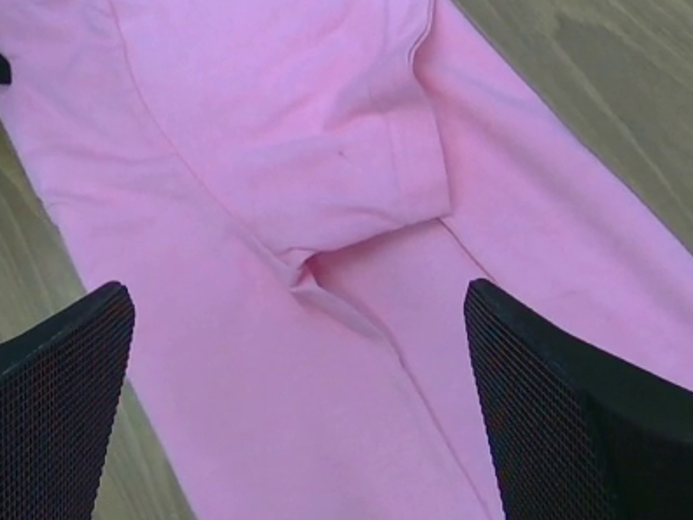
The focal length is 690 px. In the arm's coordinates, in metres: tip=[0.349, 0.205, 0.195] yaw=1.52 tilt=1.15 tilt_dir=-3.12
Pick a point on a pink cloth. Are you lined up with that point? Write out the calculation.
Pink cloth: pixel (268, 133)
Going straight down, the gripper lands at: (378, 350)
Offset right in the image ≈ -0.052 m
Offset up in the image ≈ 0.109 m
Image right, in the arm's axes = (cos(yaw), sin(yaw)) = (cos(1.52), sin(1.52)) = (0.051, 0.999)
Image up, in the arm's axes = (-sin(yaw), cos(yaw)) = (-0.999, 0.051)
Move = offset right * image right + offset up * image up = -0.052 * (0.051, 0.999) + 0.109 * (-0.999, 0.051) = (-0.112, -0.046) m
Goal = tip + move = (0.349, 0.205) + (-0.112, -0.046) = (0.237, 0.159) m
Distance to move = sqrt((-0.112)^2 + (-0.046)^2) = 0.121 m
Lined up (within 0.02 m)? 0.121 >= 0.02, so no
